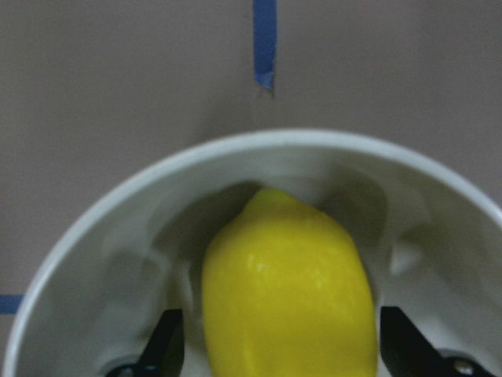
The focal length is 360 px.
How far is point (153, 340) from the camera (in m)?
0.124
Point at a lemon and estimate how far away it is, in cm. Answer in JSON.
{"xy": [288, 302], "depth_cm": 10.8}
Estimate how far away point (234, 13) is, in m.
0.154
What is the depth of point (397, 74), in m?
0.154
